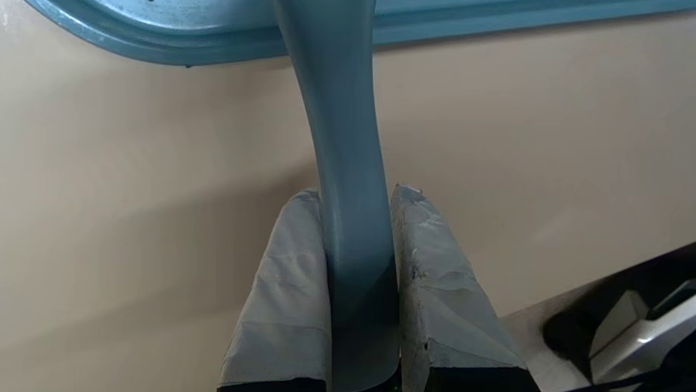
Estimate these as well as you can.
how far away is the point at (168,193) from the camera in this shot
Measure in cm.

25.6 cm

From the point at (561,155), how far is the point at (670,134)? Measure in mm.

76 mm

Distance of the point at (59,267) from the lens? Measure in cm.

25.2 cm

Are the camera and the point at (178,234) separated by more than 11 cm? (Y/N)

Y

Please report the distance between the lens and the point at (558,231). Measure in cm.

33.2 cm

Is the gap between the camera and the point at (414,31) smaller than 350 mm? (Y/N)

Y

